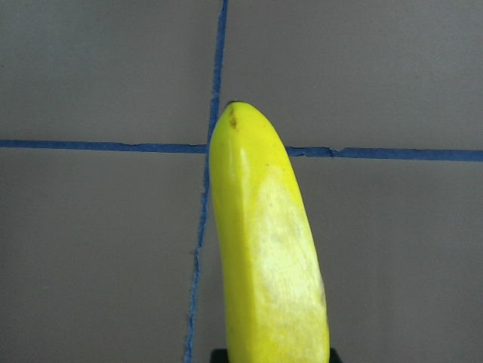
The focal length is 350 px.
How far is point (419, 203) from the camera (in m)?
0.300
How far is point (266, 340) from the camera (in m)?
0.122
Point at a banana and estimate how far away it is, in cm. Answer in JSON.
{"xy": [275, 311], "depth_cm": 12.6}
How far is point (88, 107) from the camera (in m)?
0.458
